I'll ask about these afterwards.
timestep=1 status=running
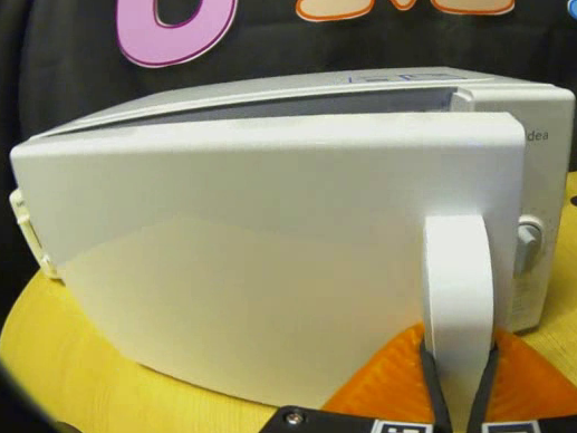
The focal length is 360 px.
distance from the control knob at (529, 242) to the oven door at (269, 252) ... 166 millimetres.
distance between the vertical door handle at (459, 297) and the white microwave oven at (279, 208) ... 66 millimetres.
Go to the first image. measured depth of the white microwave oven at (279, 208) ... 123 millimetres.
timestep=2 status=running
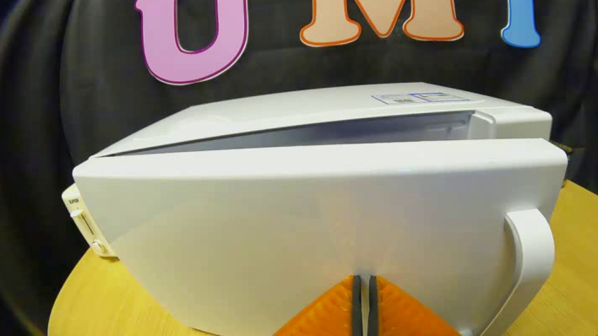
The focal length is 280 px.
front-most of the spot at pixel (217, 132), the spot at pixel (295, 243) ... The spot at pixel (295, 243).
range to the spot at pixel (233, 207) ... 125 millimetres.
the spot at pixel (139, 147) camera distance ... 186 millimetres.
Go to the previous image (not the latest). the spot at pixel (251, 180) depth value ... 122 millimetres.
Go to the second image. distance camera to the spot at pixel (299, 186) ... 113 millimetres.
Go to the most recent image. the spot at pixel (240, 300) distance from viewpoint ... 170 millimetres.
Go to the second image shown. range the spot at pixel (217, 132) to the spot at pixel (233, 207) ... 80 millimetres.
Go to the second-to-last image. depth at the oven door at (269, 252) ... 134 millimetres.
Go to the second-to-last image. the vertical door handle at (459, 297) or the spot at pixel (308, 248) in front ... The vertical door handle at (459, 297).
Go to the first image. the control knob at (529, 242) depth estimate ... 188 millimetres.
